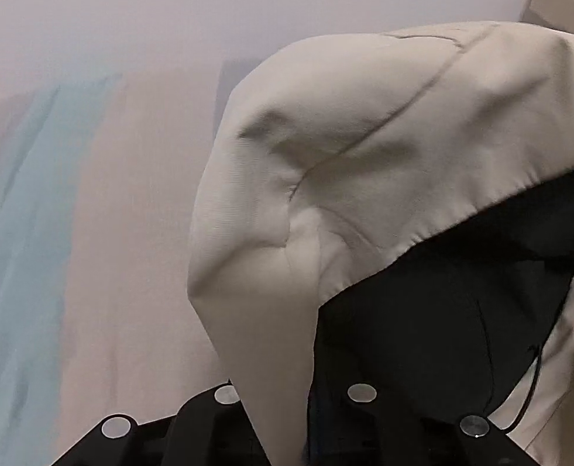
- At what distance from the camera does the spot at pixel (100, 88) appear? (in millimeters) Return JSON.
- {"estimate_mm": 403}
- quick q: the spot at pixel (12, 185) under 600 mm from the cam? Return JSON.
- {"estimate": true}
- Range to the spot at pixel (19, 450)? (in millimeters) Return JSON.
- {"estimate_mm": 176}
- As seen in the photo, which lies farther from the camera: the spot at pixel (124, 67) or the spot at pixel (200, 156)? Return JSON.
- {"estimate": "spot at pixel (124, 67)"}
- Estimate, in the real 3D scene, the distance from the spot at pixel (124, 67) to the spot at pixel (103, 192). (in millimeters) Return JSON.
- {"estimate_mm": 264}
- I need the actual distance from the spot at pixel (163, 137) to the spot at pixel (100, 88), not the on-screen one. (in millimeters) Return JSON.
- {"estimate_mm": 152}
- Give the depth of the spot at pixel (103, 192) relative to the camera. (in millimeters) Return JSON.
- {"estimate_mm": 318}
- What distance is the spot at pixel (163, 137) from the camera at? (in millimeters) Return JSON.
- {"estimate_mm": 361}
